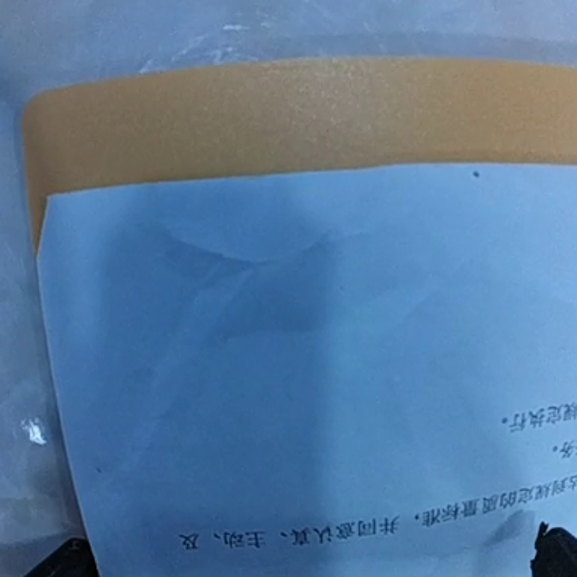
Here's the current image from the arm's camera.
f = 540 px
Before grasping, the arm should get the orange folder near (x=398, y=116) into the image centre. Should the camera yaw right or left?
right
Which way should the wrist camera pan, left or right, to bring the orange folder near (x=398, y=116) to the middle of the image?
right
